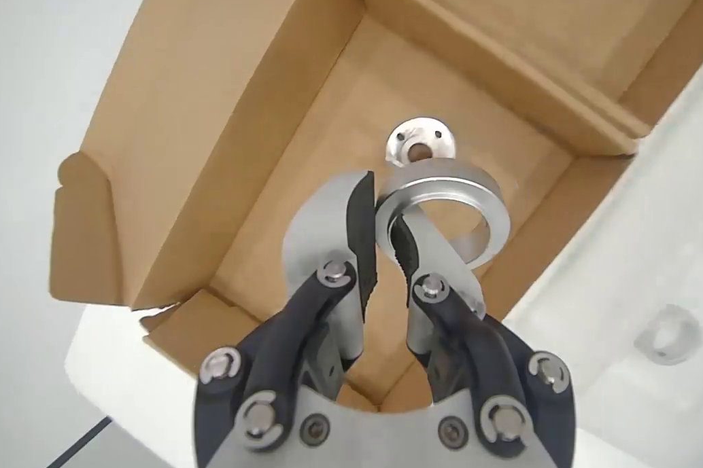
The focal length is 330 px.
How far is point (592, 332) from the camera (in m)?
0.270
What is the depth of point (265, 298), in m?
0.306
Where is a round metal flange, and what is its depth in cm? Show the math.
Location: (419, 138)
Opposite edges: (386, 146), (452, 134)
Size in the image = sqrt((452 - 386)^2 + (146 - 134)^2) = 67 px
True size: about 5.3 cm
Distance = focal length * true size / size in the image = 330 * 5.3 / 67 = 26.1 cm
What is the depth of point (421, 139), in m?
0.250
